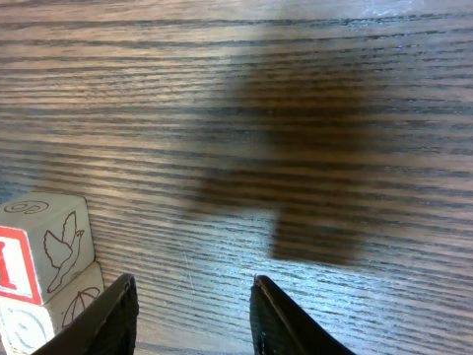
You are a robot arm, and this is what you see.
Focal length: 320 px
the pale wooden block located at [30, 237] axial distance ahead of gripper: 14 mm.
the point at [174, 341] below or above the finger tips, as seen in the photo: Below.
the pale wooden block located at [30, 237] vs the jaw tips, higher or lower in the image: Higher.
